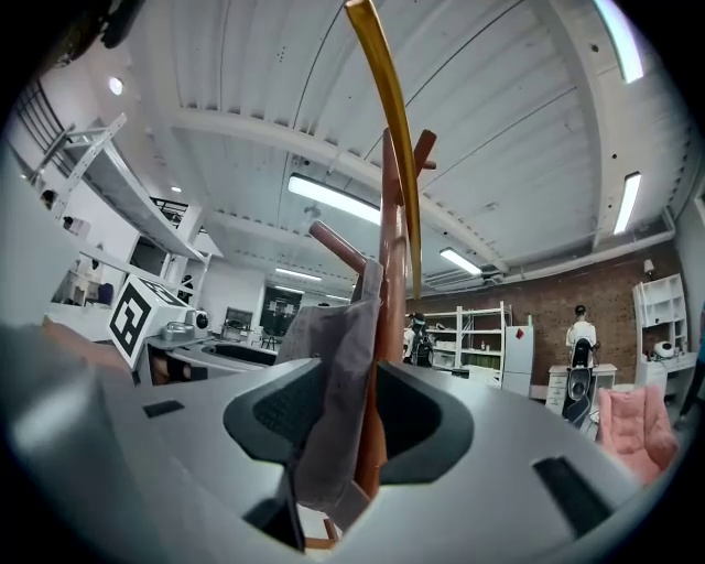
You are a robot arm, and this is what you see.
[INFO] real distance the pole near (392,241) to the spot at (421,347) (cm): 223
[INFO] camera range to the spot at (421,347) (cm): 201
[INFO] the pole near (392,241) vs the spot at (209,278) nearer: pole near (392,241)
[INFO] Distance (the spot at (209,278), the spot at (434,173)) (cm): 628
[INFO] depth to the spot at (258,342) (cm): 511
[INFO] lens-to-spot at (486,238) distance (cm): 223
